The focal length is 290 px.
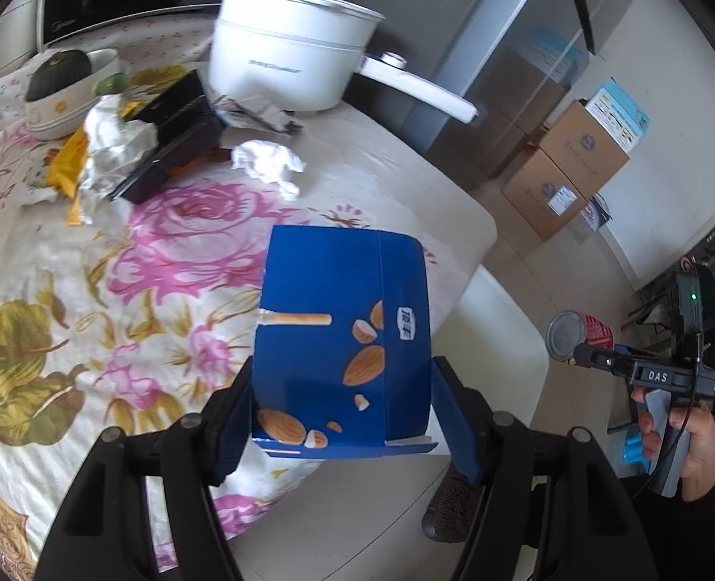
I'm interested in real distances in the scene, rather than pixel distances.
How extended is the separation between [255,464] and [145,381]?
0.088 metres

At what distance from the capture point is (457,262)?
0.305 m

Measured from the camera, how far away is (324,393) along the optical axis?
0.096 metres

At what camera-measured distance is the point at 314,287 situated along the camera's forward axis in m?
0.110

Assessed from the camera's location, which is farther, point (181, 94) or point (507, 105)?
point (507, 105)

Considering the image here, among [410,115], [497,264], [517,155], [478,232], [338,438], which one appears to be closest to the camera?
[338,438]

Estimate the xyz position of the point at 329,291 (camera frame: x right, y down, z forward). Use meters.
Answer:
(-0.011, 0.001, 0.110)

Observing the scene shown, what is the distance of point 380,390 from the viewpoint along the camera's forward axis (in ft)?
0.324

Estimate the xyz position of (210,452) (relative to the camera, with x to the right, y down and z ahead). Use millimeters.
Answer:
(-39, 44, 63)

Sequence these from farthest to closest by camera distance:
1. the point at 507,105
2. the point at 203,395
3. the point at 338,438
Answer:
the point at 507,105
the point at 203,395
the point at 338,438

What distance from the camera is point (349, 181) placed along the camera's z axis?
31.0 centimetres

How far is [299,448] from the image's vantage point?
0.304 feet

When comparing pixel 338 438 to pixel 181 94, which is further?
pixel 181 94

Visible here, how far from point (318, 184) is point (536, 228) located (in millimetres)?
1236

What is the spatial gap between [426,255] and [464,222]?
107mm

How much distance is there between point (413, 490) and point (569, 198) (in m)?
1.231

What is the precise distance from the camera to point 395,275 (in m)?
0.117

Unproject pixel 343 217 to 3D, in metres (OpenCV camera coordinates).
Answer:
(-0.013, -0.070, 0.275)

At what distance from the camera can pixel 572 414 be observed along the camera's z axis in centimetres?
71.7

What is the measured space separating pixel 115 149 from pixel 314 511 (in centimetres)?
54.0

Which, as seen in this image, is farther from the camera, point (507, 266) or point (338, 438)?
point (507, 266)

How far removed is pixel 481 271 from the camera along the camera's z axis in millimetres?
401

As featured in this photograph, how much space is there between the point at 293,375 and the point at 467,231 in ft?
1.028
